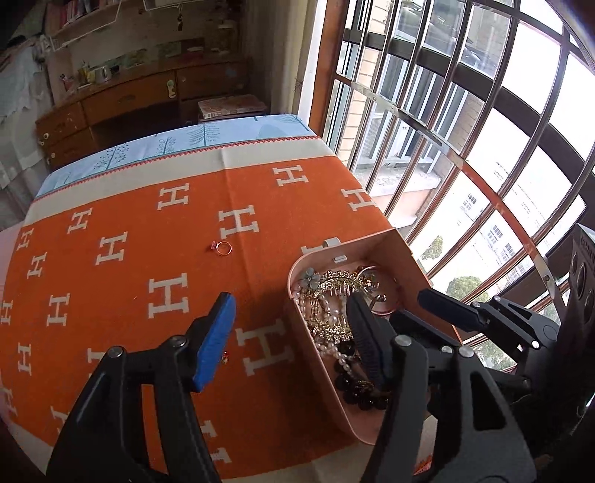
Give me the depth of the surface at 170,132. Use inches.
approximately 16.1 in
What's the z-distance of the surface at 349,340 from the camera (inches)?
approximately 7.1 in
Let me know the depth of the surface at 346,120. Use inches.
approximately 29.9 in
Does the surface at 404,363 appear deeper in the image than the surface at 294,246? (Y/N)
N
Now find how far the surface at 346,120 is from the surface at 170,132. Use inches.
approximately 24.1 in
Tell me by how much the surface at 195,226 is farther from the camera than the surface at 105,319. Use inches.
approximately 3.5 in
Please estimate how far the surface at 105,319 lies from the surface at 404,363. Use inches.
approximately 10.4 in
